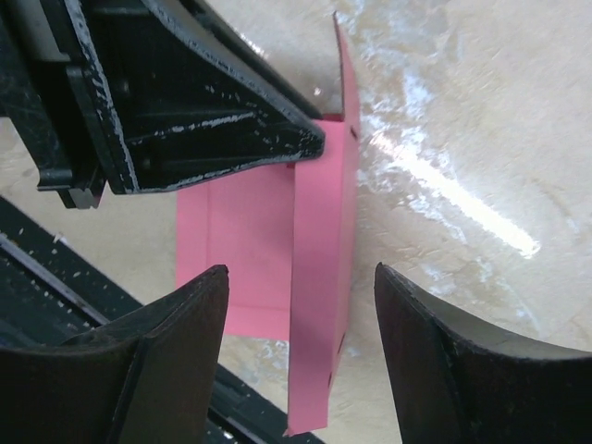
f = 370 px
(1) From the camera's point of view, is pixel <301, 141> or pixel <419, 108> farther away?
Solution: pixel <419, 108>
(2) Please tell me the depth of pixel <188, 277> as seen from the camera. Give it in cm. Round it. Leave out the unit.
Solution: 27
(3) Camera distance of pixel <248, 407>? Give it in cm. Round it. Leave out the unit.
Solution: 28
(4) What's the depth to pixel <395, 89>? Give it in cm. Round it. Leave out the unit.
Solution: 24
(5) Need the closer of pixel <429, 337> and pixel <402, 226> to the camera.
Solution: pixel <429, 337>
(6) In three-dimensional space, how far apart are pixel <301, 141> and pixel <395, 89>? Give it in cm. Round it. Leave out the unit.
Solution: 12
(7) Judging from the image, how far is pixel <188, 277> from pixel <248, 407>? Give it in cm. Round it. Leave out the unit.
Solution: 11
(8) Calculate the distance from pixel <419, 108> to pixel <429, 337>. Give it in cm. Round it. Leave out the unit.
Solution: 19
